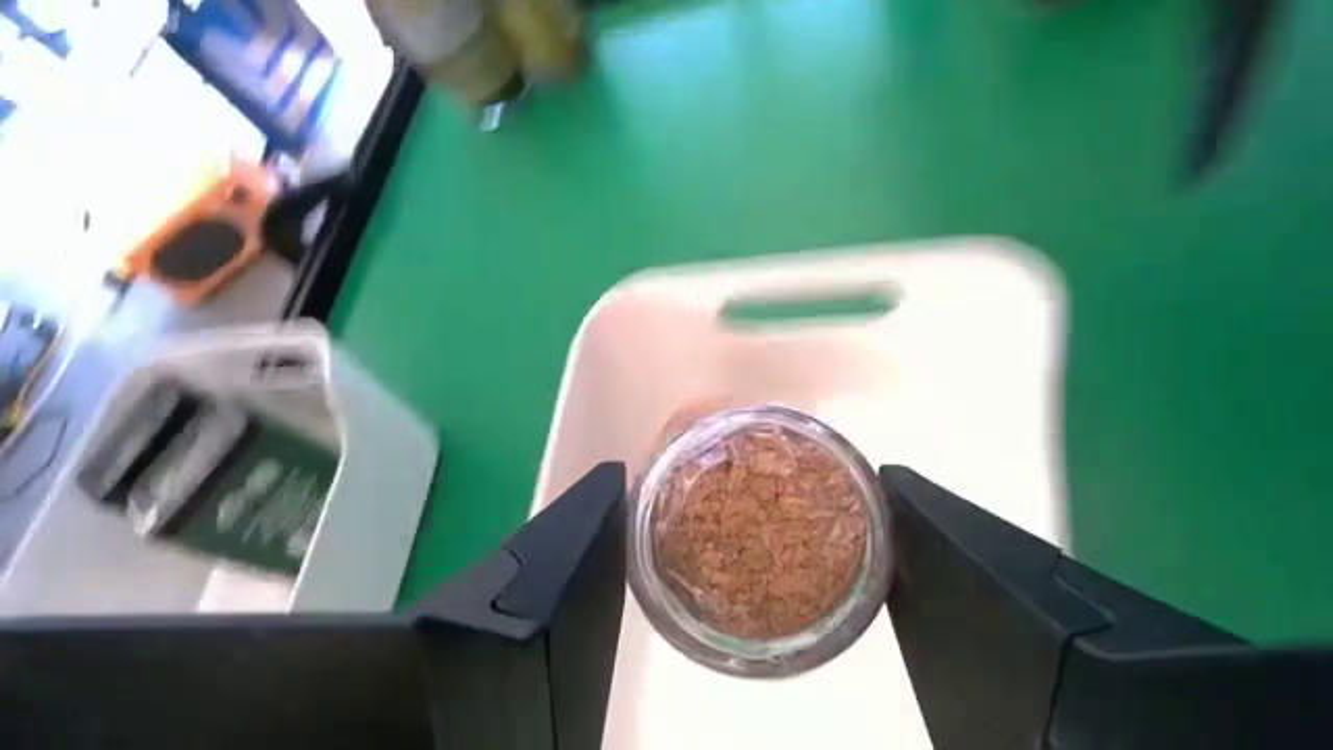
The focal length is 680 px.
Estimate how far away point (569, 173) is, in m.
0.397
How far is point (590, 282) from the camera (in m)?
0.347
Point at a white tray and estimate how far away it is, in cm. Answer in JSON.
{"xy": [927, 378], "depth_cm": 23.7}
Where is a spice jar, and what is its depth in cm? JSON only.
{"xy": [761, 553], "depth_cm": 8.8}
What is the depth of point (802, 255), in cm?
30.3
